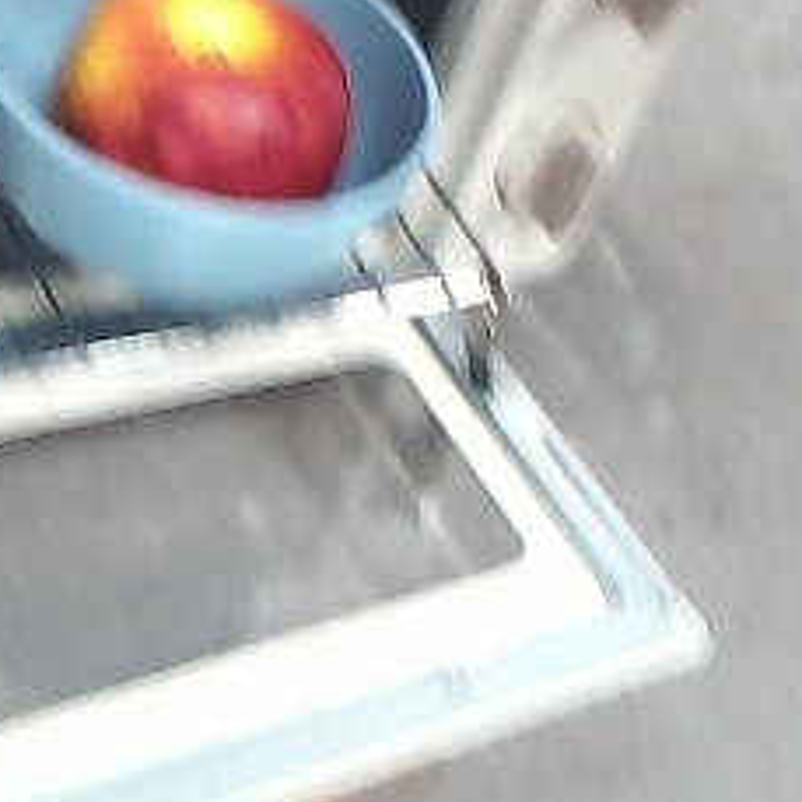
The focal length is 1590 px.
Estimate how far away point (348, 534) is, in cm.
50.1
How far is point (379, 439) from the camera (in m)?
0.531
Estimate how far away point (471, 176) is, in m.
0.504
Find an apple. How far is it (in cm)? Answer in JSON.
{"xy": [204, 82], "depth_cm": 37.3}
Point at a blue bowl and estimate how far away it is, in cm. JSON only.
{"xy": [194, 250], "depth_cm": 37.8}
